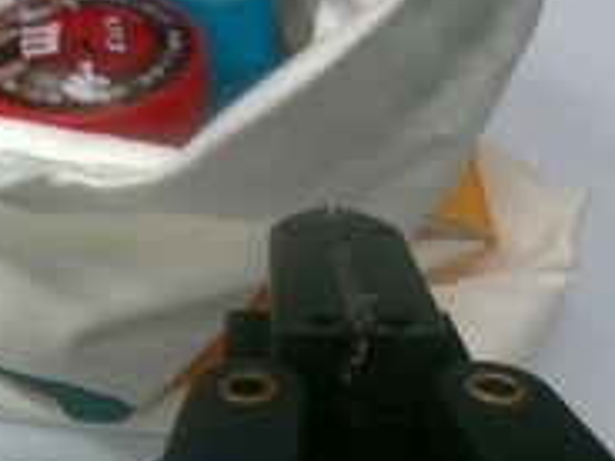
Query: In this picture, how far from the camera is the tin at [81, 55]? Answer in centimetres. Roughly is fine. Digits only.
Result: 18
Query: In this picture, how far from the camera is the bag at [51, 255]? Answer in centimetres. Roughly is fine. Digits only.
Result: 13
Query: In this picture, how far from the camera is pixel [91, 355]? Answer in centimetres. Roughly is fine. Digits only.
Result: 14
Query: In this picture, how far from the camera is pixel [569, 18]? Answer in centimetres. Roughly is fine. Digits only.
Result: 36
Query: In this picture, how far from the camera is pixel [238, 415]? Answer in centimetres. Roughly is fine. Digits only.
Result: 7
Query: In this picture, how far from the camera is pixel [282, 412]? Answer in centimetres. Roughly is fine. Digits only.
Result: 7
